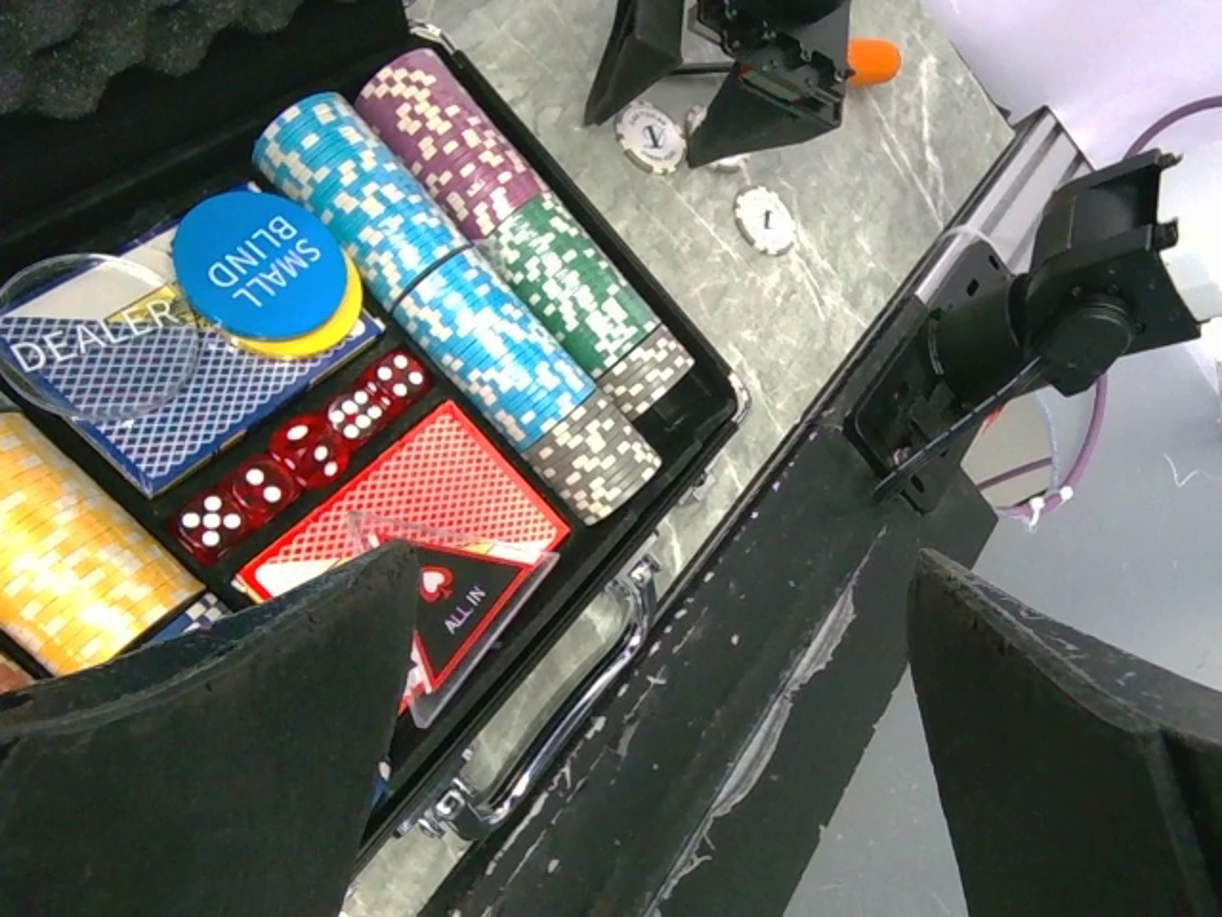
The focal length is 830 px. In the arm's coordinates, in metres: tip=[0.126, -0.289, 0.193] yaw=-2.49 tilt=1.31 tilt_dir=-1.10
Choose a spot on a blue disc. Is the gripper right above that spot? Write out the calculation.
Blue disc: pixel (260, 272)
Where the gripper would land: (401, 662)
Offset right in the picture ≈ -0.071 m
Offset up in the picture ≈ 0.110 m
Picture right, in the arm's axes = (cos(yaw), sin(yaw)) = (cos(-2.49), sin(-2.49)) = (-0.795, -0.606)
Picture up, in the arm's axes = (-sin(yaw), cos(yaw)) = (0.606, -0.795)
Move = offset right × picture right + offset up × picture up = -0.071 × (-0.795, -0.606) + 0.110 × (0.606, -0.795) = (0.123, -0.044) m
New position = tip + move = (0.126, -0.289) + (0.123, -0.044) = (0.249, -0.333) m
Length of the move = √(0.123² + (-0.044)²) = 0.131 m
Lined up (within 0.02 m)? 0.131 ≥ 0.02, so no
